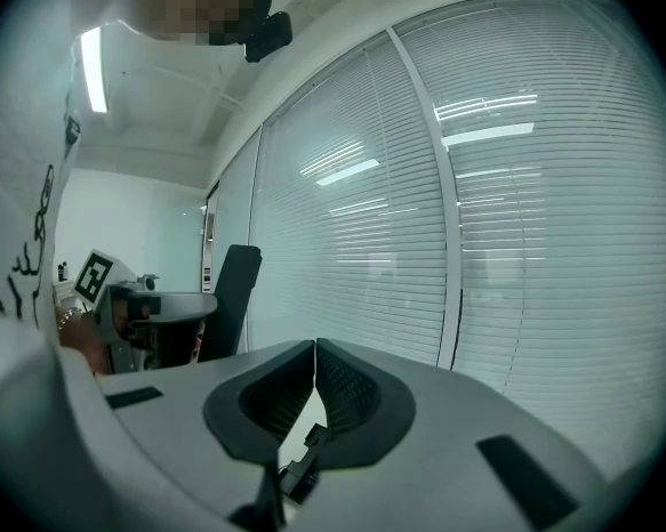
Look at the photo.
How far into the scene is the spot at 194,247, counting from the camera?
217.6 centimeters

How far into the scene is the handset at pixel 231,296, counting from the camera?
17.6 centimeters

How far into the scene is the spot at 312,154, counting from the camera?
70.0 centimeters

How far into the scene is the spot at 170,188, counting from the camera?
184.3 centimeters

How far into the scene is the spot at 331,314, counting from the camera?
61.9 centimeters

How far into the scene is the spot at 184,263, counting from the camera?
206.7 centimeters

